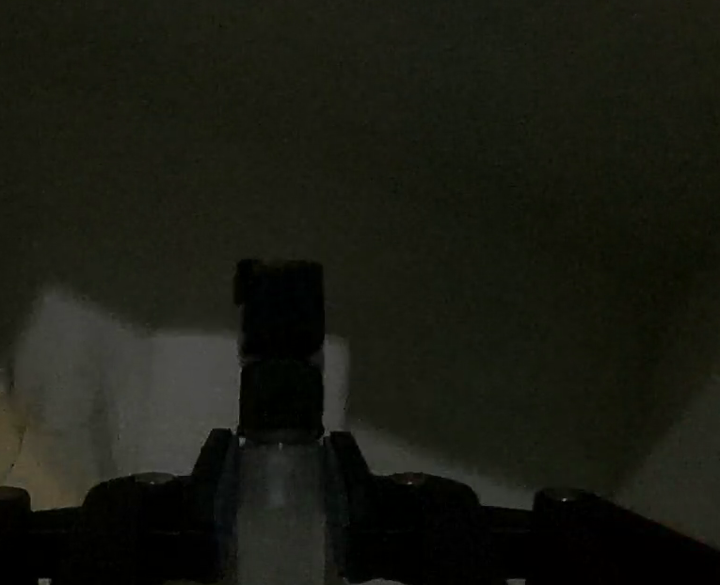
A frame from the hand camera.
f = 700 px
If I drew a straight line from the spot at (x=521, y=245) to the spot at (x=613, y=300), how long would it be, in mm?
~40 mm
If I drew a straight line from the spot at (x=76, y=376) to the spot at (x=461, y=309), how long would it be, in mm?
~139 mm
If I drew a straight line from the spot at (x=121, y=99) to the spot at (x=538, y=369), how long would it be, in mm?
~192 mm
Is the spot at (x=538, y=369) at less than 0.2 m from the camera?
nope
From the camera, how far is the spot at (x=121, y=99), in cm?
~26.7 cm
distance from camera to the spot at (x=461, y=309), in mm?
~246 mm
